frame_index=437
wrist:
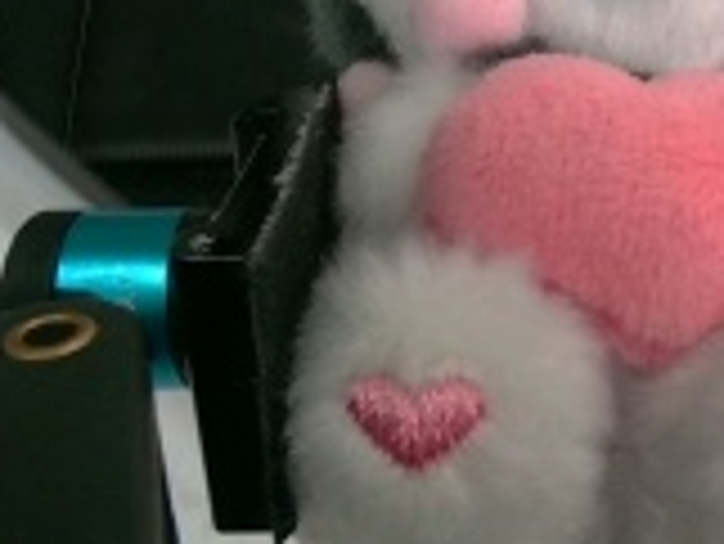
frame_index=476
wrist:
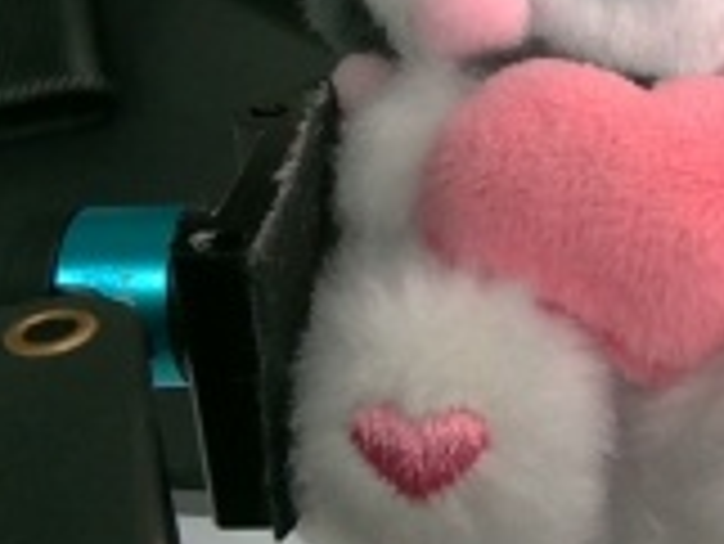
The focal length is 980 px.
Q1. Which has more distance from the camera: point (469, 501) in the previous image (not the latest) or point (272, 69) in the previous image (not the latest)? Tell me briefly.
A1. That would be point (272, 69) in the previous image (not the latest).

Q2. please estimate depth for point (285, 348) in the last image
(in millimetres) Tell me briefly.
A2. I'd say 90 mm.

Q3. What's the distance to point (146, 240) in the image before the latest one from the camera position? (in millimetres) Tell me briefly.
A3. That's 91 mm.

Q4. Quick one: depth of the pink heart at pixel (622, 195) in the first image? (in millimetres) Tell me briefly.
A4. Its depth is about 81 mm.

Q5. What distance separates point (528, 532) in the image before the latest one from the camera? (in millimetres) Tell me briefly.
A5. It's about 81 mm away.

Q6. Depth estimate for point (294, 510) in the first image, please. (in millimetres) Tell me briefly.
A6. Around 90 mm.

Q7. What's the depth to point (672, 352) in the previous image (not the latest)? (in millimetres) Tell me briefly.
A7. Maybe 81 mm.

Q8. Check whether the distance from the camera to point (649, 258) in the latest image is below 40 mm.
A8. no

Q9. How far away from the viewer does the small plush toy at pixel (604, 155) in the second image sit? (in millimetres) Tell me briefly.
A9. The depth is 82 mm.

